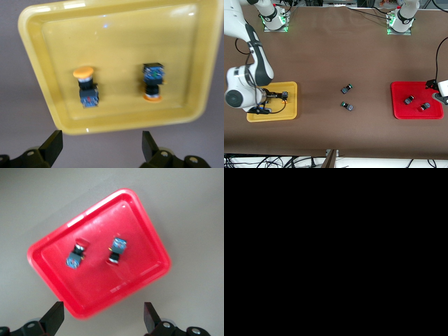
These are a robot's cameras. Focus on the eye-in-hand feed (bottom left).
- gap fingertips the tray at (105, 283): 25 cm.
